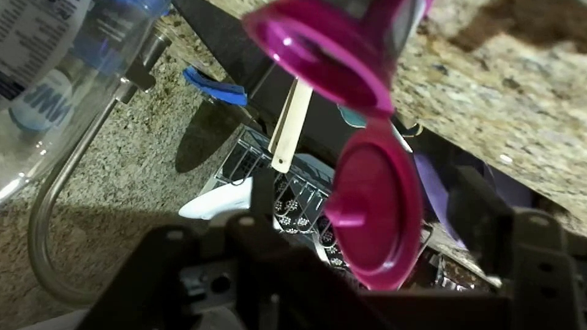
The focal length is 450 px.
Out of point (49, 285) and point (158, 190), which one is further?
point (158, 190)

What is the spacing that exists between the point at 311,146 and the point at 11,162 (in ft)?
1.979

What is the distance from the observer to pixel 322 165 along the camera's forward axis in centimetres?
77.4

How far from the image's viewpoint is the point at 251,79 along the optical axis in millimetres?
822

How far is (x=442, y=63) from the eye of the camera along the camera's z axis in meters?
0.185

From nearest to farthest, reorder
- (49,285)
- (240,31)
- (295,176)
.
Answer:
(49,285)
(240,31)
(295,176)

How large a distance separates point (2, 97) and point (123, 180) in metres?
0.703

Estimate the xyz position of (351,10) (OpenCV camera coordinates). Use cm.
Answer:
(1.4, -3.8, 10.9)

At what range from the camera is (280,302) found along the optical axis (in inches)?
3.58

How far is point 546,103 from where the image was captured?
0.543ft

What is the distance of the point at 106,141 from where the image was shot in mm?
750

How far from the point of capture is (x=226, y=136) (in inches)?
48.84

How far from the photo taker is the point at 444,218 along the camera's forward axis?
0.572 meters

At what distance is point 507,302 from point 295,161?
713mm

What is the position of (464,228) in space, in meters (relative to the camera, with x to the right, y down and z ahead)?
(0.058, 0.021, 0.155)

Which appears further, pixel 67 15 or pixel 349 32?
pixel 67 15

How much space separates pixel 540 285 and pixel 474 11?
3.40 inches
